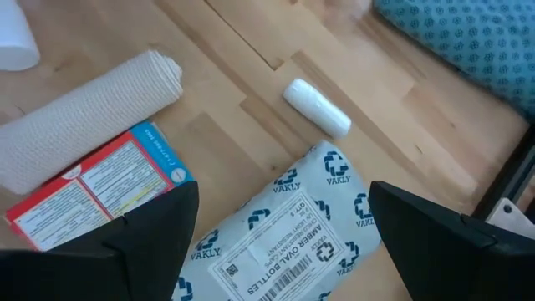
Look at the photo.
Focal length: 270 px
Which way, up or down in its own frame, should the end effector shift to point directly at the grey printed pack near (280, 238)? down
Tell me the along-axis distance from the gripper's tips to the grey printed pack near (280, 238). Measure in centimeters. 8.8 centimeters
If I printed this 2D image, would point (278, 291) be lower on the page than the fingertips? yes
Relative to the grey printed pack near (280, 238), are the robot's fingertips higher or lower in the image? higher
